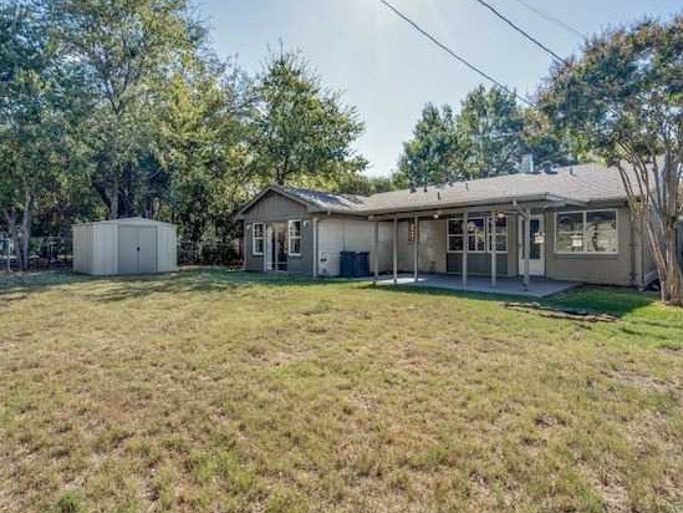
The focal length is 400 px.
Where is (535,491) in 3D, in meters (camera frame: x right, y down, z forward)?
(1.13, 1.36, 2.45)

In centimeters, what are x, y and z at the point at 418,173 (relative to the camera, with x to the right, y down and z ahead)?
(553, -600, 2909)

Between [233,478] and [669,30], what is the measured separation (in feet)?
30.8

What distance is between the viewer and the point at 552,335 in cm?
579

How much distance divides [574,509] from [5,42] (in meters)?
20.5

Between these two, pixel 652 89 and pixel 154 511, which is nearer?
pixel 154 511

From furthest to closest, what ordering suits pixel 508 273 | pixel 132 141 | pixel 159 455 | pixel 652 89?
1. pixel 132 141
2. pixel 508 273
3. pixel 652 89
4. pixel 159 455

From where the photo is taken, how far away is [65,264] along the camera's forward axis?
17.7m

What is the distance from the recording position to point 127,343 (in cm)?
533

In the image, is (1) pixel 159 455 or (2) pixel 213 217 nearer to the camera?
(1) pixel 159 455

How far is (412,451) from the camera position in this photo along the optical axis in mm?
2844

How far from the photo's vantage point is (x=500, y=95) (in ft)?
97.5

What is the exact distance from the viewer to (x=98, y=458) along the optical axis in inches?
107

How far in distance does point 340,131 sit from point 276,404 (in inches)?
870

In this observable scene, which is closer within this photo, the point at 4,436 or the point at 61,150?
the point at 4,436

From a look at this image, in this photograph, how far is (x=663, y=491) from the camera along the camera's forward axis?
8.14 feet

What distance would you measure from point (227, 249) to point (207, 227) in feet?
7.12

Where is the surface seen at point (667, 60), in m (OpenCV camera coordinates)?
(5.70, -3.44, 7.14)

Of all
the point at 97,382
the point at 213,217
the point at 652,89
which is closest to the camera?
the point at 97,382

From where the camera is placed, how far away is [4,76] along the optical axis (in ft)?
47.6

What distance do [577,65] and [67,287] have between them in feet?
43.3

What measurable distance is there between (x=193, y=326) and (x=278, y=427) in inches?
140

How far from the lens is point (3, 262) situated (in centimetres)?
1599
